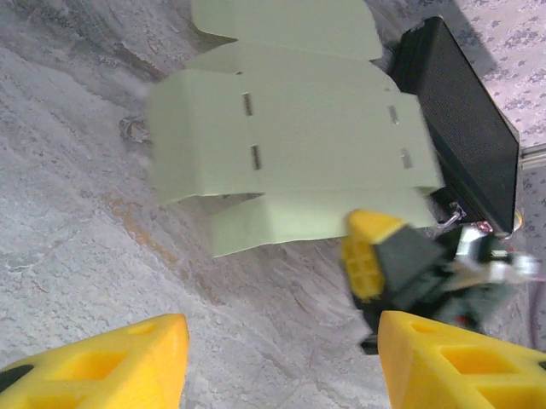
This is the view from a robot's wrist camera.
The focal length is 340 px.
Query: What's the range from the camera to the paper box at x=299, y=145? Tell me briefly.
Result: 260mm.
Query: What distance is the point at x=481, y=302 from the camera at? Tell me briefly.
Result: 203mm.
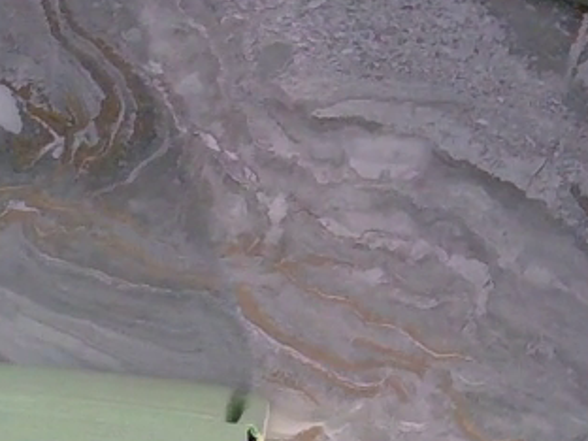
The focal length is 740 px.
Query: What's the range from the camera to the point at x=279, y=287? Tell me briefly.
Result: 224mm.
Query: What distance is the point at x=81, y=17 from the camera at? Tell me briefly.
Result: 256mm.
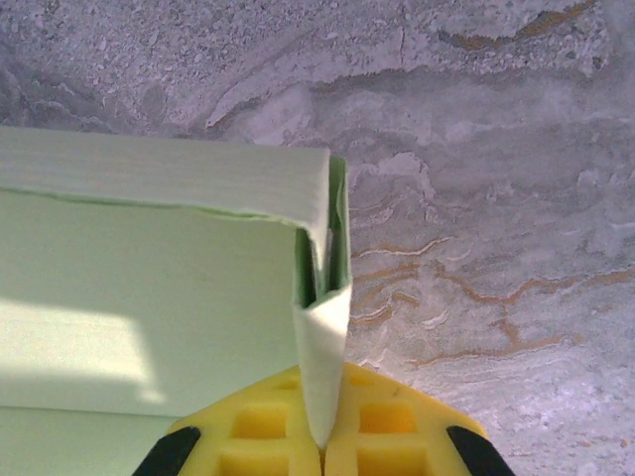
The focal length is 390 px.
Query: What's the range from the camera to the paper box at x=150, y=298? Tell me briefly.
Result: 116mm.
Query: What distance is the point at x=182, y=346 from the camera at? Tell me briefly.
Result: 123mm.
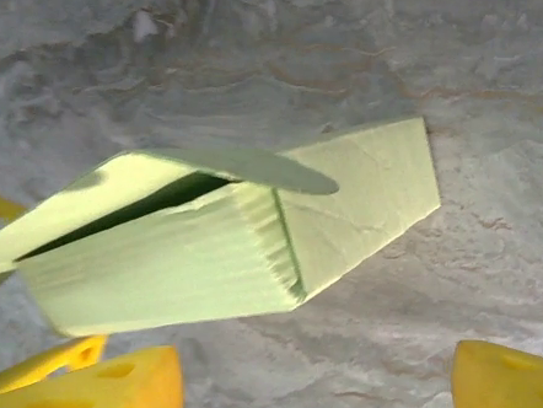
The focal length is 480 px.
Query: What's the range from the camera to the paper box at x=237, y=235? Tell me briefly.
Result: 128mm.
Query: What distance is the point at x=173, y=377 from the camera at? Tell me briefly.
Result: 95mm.
